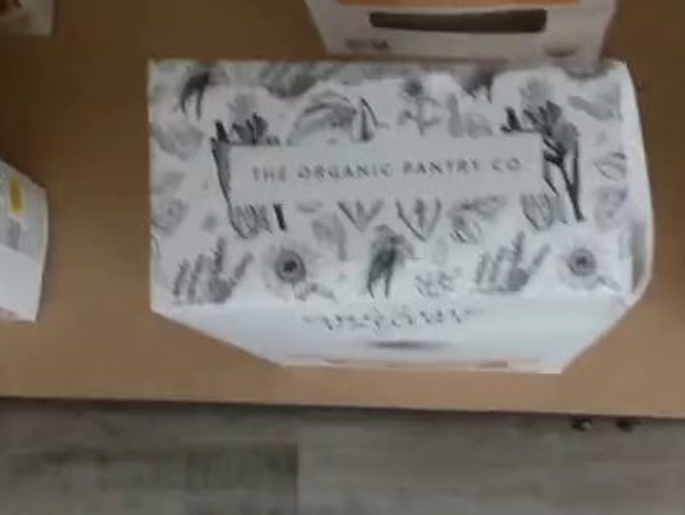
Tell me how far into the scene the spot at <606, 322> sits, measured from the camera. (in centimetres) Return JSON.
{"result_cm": 27.6}

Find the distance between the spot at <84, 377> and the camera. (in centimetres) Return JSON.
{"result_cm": 44.0}

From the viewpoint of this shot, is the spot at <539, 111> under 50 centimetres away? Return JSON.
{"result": true}

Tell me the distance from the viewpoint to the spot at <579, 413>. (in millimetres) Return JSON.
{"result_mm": 417}

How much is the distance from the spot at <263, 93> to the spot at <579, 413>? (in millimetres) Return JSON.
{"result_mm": 227}

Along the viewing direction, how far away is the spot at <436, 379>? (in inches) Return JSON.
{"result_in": 16.5}

